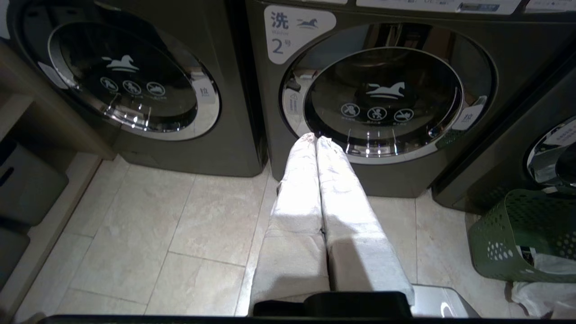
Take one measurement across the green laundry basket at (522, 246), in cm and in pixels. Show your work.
Real size: about 31.8 cm
Endpoints: (522, 189), (522, 281)
Apparent size = 281 - 189 = 92 px
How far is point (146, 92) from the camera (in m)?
0.947
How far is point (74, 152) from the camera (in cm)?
143.3
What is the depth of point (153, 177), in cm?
141.8
